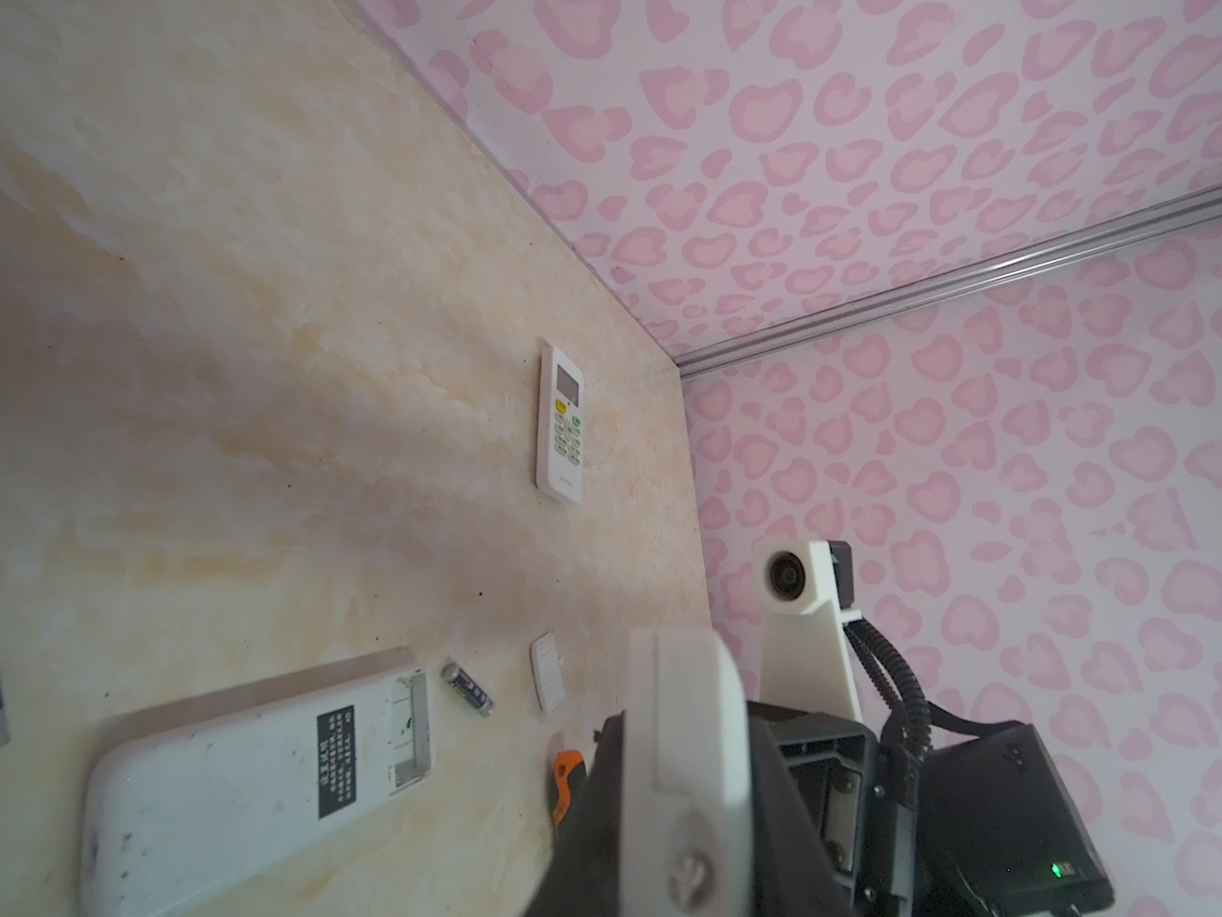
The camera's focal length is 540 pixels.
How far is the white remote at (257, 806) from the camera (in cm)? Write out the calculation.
True span: about 5.6 cm
Endpoints: (225, 714), (277, 863)
Span in the image = sqrt((277 - 225)^2 + (863 - 714)^2) = 158 px
Depth = focal length * true span / span in the image = 540 * 5.6 / 158 = 19.1 cm
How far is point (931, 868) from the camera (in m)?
0.240
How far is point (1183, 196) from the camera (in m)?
0.742
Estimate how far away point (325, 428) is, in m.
0.279
